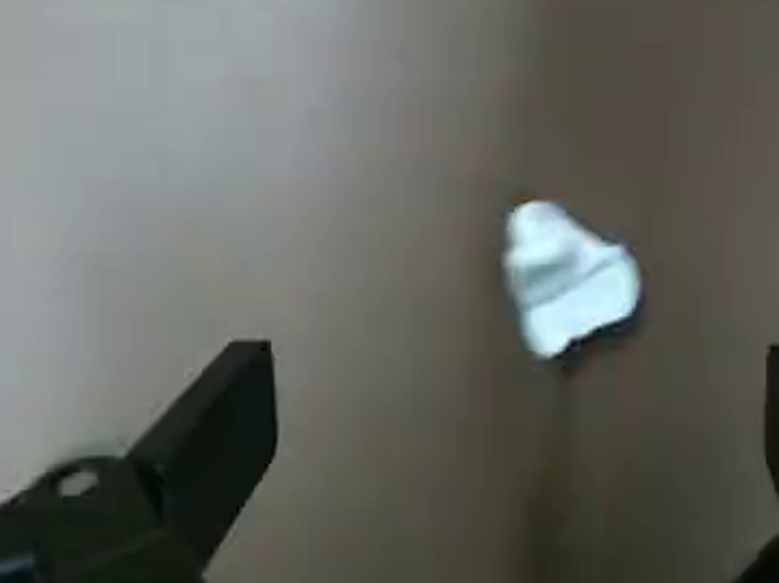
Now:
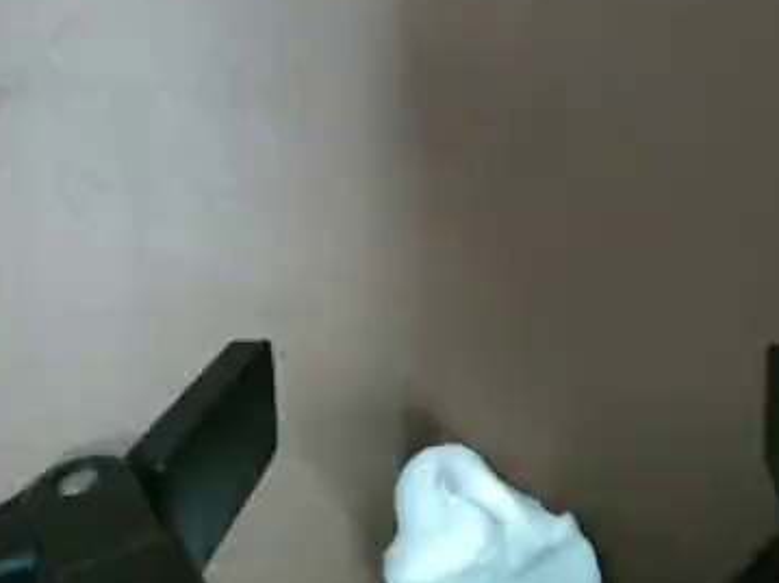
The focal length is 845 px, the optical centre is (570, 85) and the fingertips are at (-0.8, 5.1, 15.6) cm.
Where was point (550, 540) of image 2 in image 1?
[605, 256]
